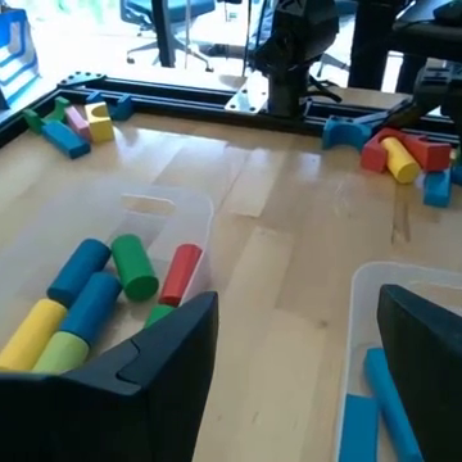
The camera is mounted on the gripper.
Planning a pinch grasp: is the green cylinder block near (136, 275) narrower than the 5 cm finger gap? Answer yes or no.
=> yes
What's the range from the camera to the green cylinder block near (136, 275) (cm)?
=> 34.9 cm
